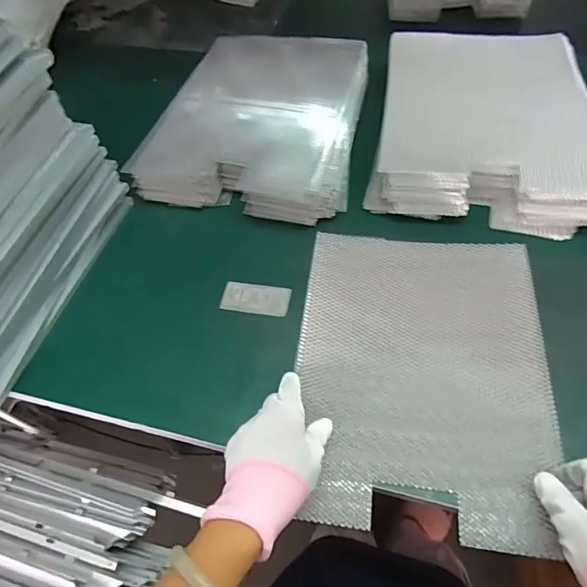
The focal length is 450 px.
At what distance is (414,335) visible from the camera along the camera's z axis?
0.515 meters

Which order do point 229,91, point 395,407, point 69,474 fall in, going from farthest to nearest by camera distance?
point 229,91
point 69,474
point 395,407

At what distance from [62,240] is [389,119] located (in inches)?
17.34

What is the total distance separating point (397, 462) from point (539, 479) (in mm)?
118

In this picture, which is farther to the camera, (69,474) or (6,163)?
(69,474)

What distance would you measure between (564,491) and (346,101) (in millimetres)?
528

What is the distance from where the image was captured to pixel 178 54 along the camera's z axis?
1185mm

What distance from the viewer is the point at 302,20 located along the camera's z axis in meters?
0.901

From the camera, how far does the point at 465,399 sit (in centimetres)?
46.0

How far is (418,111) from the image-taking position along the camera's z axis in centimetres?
61.2

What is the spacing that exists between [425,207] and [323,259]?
0.144 metres

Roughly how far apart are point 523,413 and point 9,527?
1.879 feet

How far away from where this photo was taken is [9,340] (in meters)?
0.480

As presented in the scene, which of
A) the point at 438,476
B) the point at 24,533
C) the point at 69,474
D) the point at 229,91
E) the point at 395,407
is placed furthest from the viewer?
the point at 229,91

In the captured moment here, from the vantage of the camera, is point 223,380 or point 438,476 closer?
point 438,476

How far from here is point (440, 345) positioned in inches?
19.85

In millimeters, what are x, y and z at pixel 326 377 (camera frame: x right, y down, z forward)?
(34, 88, 476)

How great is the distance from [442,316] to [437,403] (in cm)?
10.8

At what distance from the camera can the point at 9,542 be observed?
515mm

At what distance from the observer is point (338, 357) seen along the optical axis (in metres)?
0.494

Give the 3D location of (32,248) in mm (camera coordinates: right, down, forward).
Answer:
(-282, -49, 491)

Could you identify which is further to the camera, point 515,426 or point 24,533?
point 24,533

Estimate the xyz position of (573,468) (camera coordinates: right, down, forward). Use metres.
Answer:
(0.231, 0.145, 0.375)
